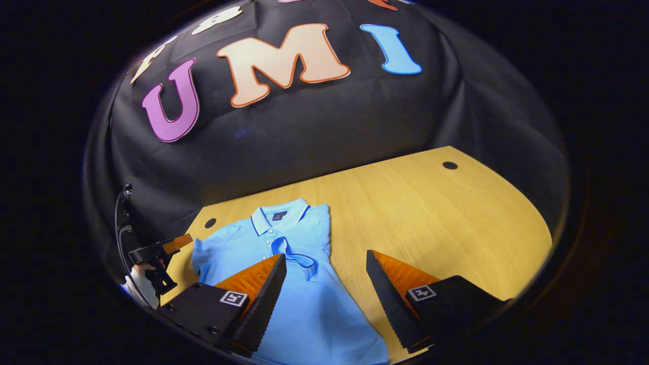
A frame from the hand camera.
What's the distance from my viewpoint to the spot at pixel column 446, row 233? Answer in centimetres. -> 24.5 centimetres.
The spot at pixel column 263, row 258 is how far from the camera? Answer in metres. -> 0.301 metres.
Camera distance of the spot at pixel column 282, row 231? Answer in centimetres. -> 36.9 centimetres.
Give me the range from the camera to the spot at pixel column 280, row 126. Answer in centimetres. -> 43.8 centimetres.
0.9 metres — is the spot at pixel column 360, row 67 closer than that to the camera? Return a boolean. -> True
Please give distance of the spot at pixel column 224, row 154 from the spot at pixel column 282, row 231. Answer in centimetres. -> 33.7 centimetres.
